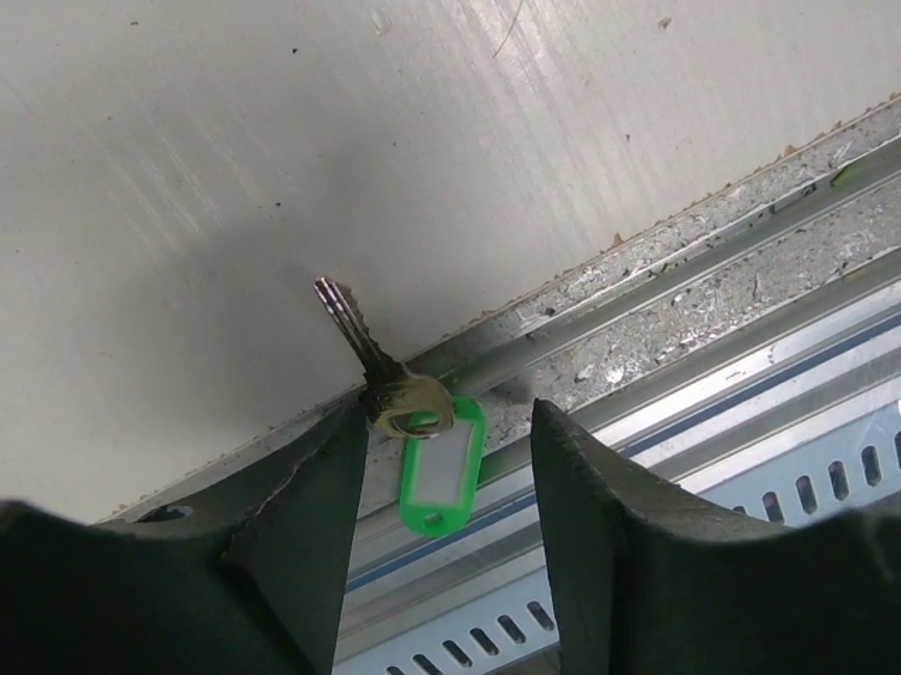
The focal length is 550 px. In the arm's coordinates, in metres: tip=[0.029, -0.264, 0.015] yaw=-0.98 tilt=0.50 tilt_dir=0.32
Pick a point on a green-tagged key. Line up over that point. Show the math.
Green-tagged key: at (442, 464)
Spot straight below the gripper: (451, 409)
Offset right in the picture ≈ -0.001 m
Offset up in the picture ≈ -0.020 m
Picture right, in the arm's axes = (cos(yaw), sin(yaw)) = (cos(-0.98), sin(-0.98)) = (0.557, -0.830)
Picture up, in the arm's axes = (-sin(yaw), cos(yaw)) = (0.830, 0.557)
Move = offset right * picture right + offset up * picture up = -0.001 * (0.557, -0.830) + (-0.020) * (0.830, 0.557) = (-0.017, -0.010) m
New position = tip + move = (0.029, -0.264) + (-0.017, -0.010) = (0.012, -0.274) m
Length of the move = sqrt((-0.017)^2 + (-0.010)^2) = 0.01972 m
Lined up already (within 0.02 m)? 0.01972 < 0.02, so yes
